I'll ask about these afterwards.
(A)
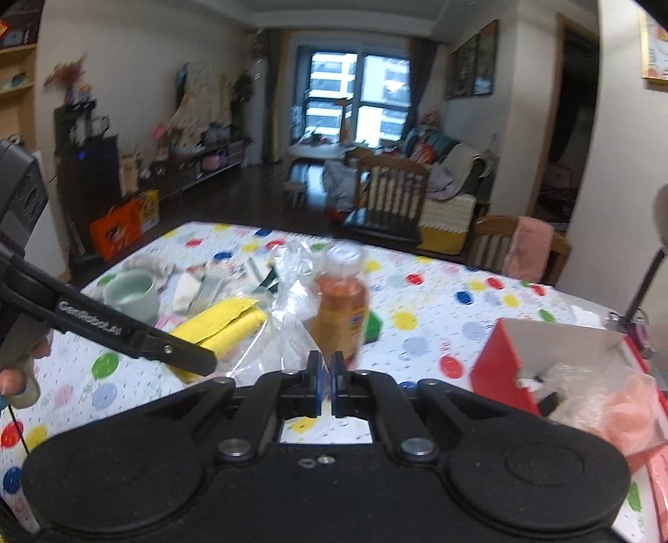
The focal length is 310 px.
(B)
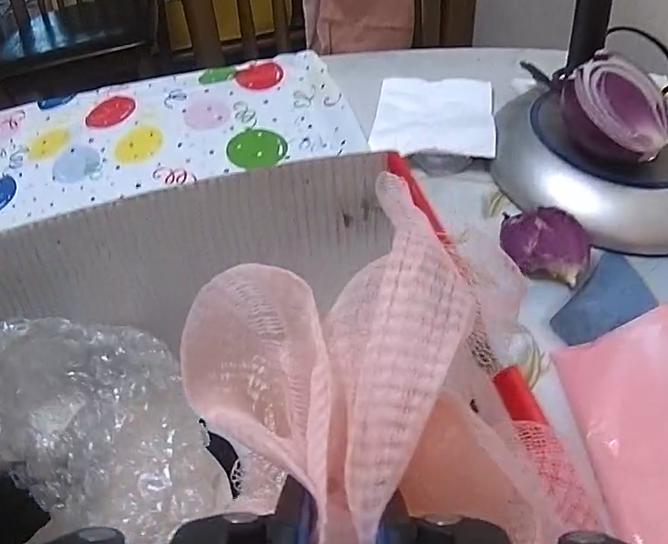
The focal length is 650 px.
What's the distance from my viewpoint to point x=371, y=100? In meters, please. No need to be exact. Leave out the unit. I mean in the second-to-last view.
4.3
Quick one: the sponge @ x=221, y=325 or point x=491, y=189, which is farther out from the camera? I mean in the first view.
point x=491, y=189
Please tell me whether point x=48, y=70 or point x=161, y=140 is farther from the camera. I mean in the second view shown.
point x=48, y=70
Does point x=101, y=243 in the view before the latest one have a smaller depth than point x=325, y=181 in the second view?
no
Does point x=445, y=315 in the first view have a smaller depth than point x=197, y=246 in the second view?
no
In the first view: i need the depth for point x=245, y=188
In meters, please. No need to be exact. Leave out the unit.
3.6
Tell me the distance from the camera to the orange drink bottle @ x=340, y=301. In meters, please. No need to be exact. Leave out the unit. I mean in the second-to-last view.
0.3
